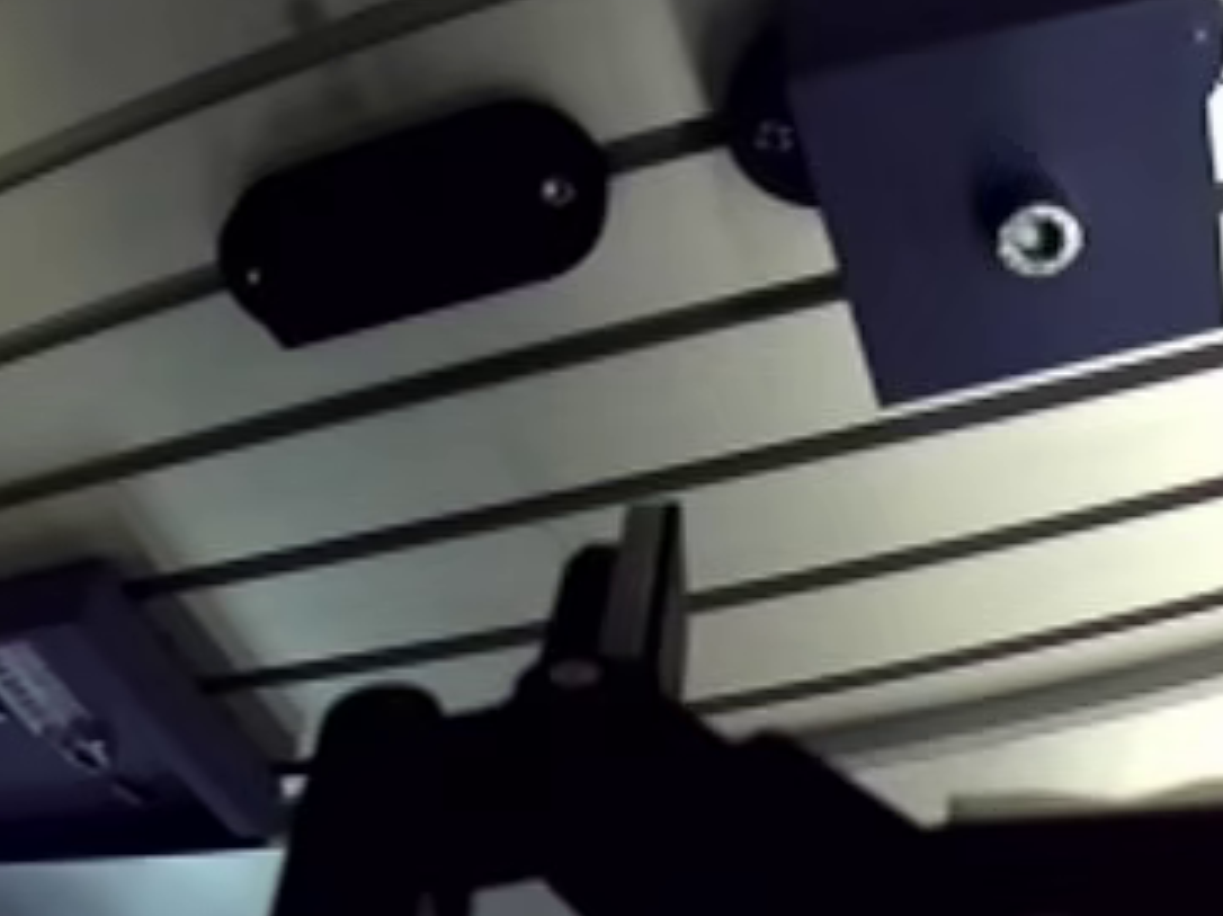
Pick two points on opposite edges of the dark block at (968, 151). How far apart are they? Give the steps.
Actual span ≈ 7.4 cm
Endpoints: (815, 189), (1206, 94)
Span in pixels = √((1206 - 815)² + (189 - 94)²) = 402 px
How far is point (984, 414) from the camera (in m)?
0.358
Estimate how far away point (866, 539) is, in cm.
38.3
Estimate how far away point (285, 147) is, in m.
0.302
